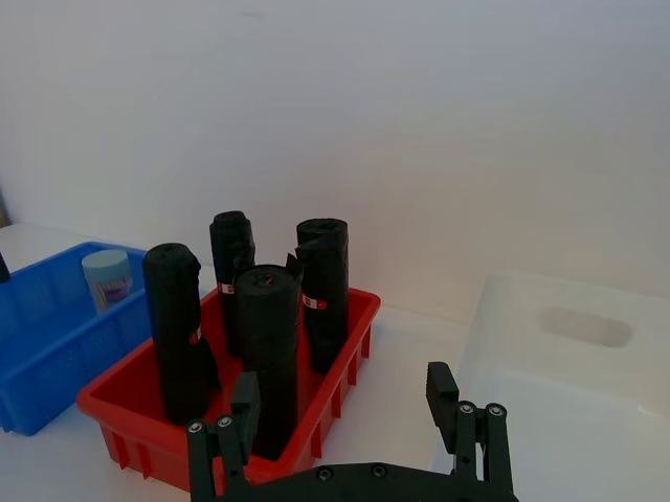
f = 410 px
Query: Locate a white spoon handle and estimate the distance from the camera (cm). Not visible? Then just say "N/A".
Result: N/A
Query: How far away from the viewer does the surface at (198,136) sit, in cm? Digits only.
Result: 57.1
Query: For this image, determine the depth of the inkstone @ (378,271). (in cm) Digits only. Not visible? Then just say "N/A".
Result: N/A
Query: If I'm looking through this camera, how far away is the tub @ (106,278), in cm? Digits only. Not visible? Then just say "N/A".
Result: 47.9
